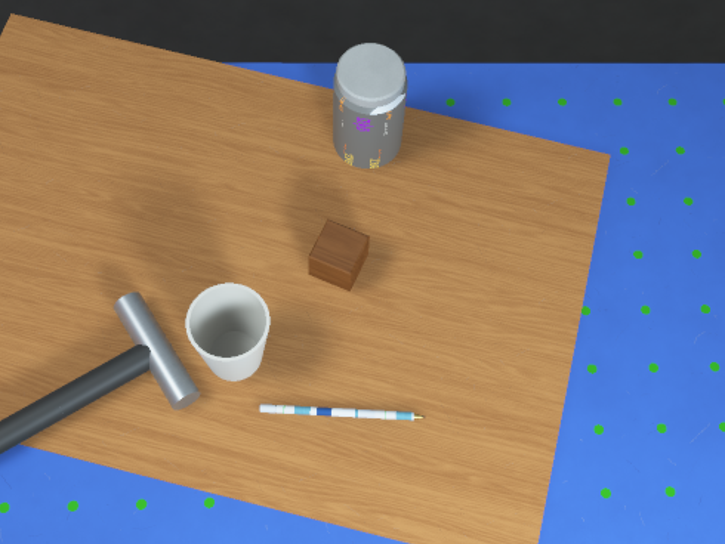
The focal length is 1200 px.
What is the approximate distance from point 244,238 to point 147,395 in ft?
0.564

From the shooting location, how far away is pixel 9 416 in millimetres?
1029

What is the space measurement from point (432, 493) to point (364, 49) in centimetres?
39.4

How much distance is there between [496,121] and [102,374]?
45.2 centimetres

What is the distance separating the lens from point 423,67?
1209 mm

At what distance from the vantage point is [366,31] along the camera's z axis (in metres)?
1.617

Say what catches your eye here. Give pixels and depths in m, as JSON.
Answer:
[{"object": "jar", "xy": [369, 105], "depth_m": 1.051}, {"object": "cube", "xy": [338, 255], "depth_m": 1.074}, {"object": "hammer", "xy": [30, 420], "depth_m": 1.023}, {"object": "cup", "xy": [230, 330], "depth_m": 1.080}]

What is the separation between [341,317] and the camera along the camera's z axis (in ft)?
3.591

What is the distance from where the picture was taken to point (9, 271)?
43.48 inches

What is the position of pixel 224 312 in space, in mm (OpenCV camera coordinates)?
(-121, 35, 1051)

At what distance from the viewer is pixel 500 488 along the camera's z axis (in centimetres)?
103.4

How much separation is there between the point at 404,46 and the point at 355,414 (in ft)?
2.444

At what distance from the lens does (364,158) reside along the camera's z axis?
44.61 inches

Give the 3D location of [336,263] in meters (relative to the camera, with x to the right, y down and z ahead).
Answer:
(-0.023, -0.007, 1.070)

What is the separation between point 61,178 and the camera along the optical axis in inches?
45.06
